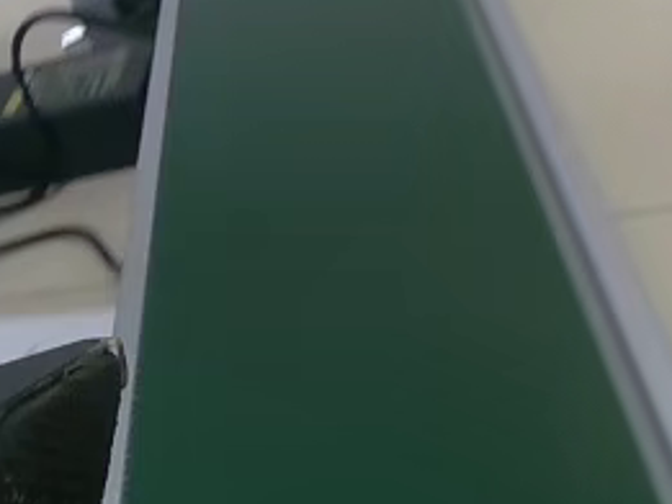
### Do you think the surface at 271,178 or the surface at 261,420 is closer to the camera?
The surface at 261,420, I think.

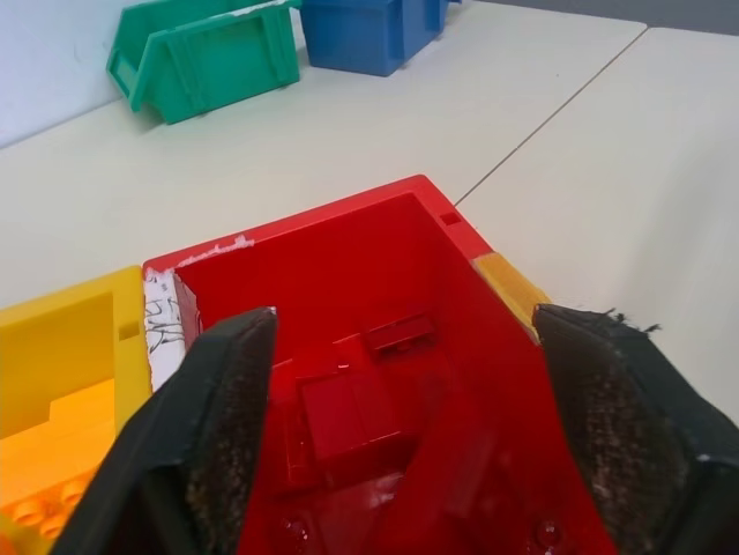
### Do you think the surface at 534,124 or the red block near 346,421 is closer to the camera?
The red block near 346,421, I think.

